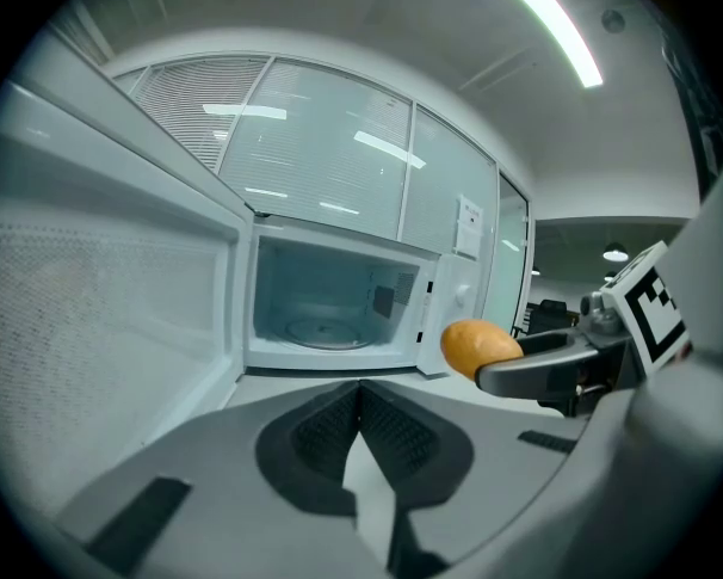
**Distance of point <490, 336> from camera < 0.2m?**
yes

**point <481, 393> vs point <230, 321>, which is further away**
It's point <481, 393>.

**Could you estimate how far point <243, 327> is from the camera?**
It's 0.233m away.

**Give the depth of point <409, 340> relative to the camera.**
Looks like 0.342m.

